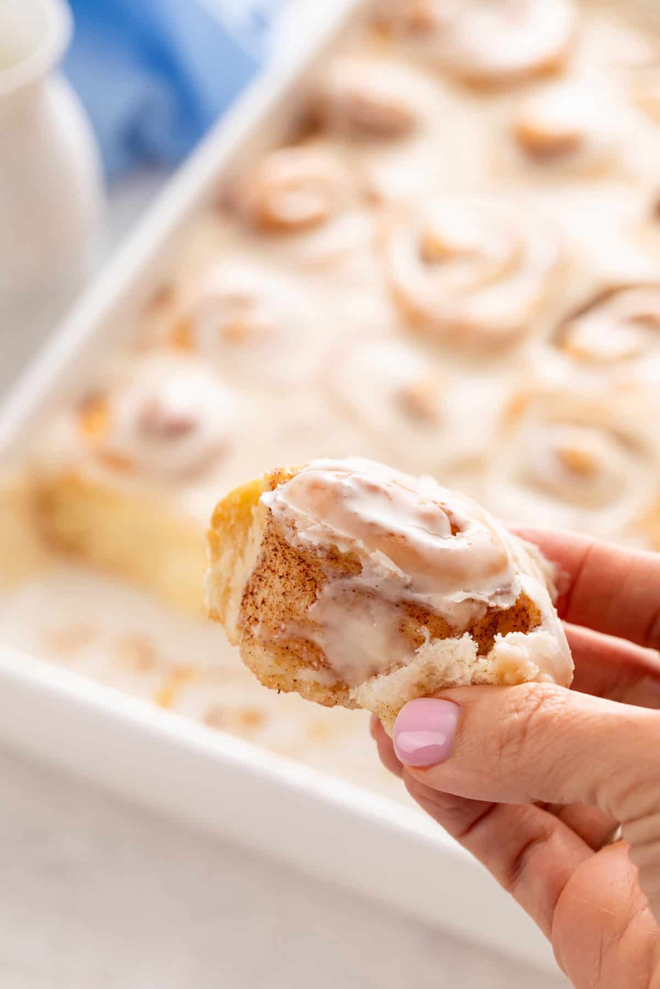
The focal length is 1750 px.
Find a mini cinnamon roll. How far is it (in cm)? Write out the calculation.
Position in the image: (376, 588)
Edge pixels: (210, 550), (563, 633)
Size in pixels = sqrt((563 - 210)^2 + (633 - 550)^2) = 363 px
Real size: about 7.1 cm
Depth = focal length * real size / size in pixels = 1750 * 7.1 / 363 = 34.2 cm
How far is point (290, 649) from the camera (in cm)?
35.0
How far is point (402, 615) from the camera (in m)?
0.339
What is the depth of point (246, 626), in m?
0.357
